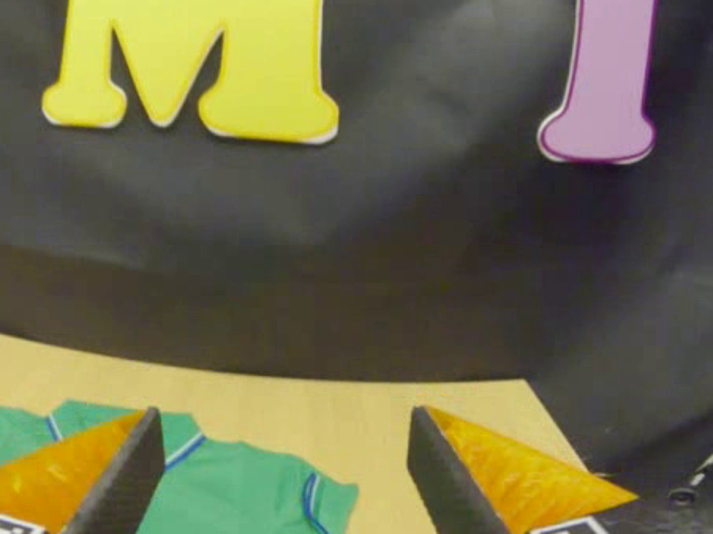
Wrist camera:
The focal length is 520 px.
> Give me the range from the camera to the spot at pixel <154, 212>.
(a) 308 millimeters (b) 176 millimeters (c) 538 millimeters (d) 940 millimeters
c
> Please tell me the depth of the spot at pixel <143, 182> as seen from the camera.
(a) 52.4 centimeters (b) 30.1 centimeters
a
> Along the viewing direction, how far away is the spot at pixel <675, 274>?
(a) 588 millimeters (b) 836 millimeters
a
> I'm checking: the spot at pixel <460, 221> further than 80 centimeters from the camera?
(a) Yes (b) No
b
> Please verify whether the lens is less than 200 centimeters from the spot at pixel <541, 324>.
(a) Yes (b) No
a
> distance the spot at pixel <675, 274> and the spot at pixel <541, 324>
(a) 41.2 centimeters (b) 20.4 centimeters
b
